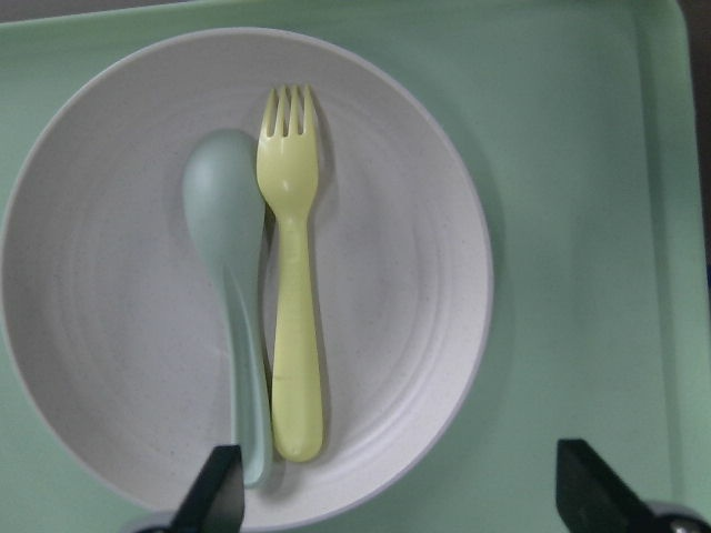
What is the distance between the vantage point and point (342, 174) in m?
0.23

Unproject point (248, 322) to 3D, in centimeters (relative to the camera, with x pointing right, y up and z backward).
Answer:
(-4.7, -2.4, -22.5)

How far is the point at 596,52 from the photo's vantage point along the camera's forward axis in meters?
0.22

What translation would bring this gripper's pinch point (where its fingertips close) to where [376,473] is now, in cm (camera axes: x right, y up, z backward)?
(-0.4, -2.7, -5.2)

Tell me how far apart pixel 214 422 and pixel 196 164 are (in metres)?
0.11

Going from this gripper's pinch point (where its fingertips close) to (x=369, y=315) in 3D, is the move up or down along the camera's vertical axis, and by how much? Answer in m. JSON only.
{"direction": "up", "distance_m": 0.037}

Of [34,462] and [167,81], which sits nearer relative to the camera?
[167,81]

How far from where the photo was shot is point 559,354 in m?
0.23

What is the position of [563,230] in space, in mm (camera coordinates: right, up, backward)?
(91, 17, -226)

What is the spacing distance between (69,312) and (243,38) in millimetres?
139

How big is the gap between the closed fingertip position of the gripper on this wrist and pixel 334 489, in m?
0.07

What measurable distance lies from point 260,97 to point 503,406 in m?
0.17

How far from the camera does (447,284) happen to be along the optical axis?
8.71 inches

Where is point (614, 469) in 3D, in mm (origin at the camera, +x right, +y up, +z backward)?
(114, -89, -227)

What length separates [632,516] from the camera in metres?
0.11

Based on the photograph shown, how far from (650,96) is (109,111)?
23.0 cm

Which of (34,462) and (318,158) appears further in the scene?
(34,462)

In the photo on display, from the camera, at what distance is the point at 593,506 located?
0.12 metres

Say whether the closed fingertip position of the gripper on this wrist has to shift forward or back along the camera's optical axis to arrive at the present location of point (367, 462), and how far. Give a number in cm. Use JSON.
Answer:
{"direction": "forward", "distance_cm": 5.6}

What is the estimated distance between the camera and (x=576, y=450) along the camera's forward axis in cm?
13.6

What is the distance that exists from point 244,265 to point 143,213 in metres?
0.05

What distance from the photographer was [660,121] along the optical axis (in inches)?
8.78

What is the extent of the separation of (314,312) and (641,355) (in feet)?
0.47

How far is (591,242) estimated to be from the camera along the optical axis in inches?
8.87
